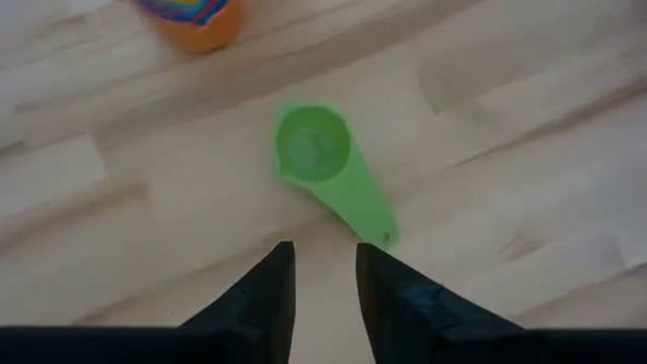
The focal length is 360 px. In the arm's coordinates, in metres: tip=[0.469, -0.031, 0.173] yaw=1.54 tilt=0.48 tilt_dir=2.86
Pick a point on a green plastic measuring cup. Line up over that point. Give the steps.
Green plastic measuring cup: at (313, 150)
Spot straight below the gripper: (285, 248)
Offset right in the picture ≈ 0.020 m
Offset up in the picture ≈ 0.073 m
Picture right, in the arm's axes = (cos(yaw), sin(yaw)) = (cos(1.54), sin(1.54)) = (0.031, 1.000)
Picture up, in the arm's axes = (-sin(yaw), cos(yaw)) = (-1.000, 0.031)
Move = offset right × picture right + offset up × picture up = 0.020 × (0.031, 1.000) + 0.073 × (-1.000, 0.031) = (-0.072, 0.022) m
Target = tip + move = (0.469, -0.031) + (-0.072, 0.022) = (0.397, -0.009) m
Length of the move = √((-0.072)² + 0.022²) = 0.075 m
Lined up before moving (within 0.02 m)? 0.075 ≥ 0.02, so no
